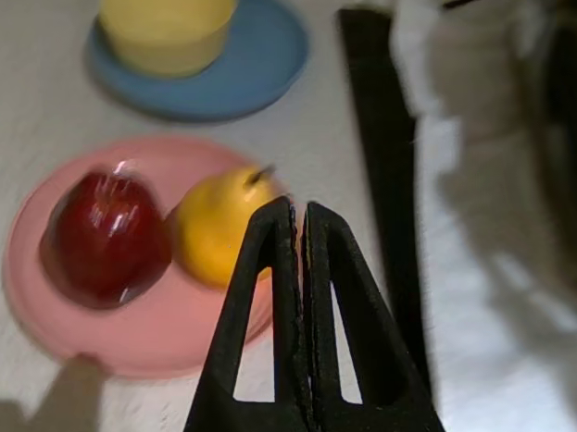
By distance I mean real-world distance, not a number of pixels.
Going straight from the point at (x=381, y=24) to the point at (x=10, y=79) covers 36.8 centimeters.
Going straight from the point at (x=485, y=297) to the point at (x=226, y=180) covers 20.7 centimeters.
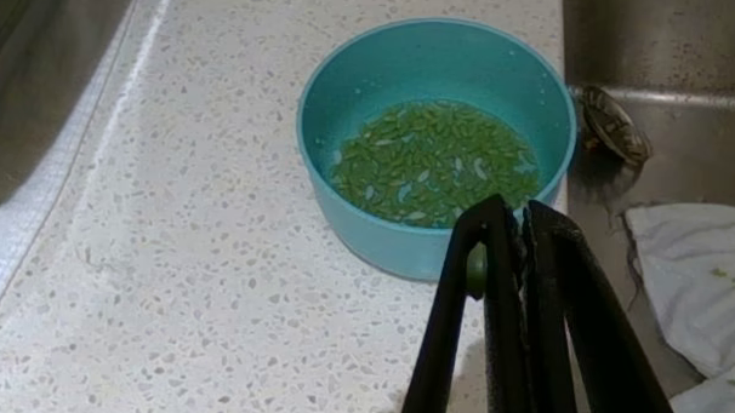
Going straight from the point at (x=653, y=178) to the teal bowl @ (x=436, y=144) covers 31.3 centimeters.
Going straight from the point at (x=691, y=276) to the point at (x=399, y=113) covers 28.7 centimeters.
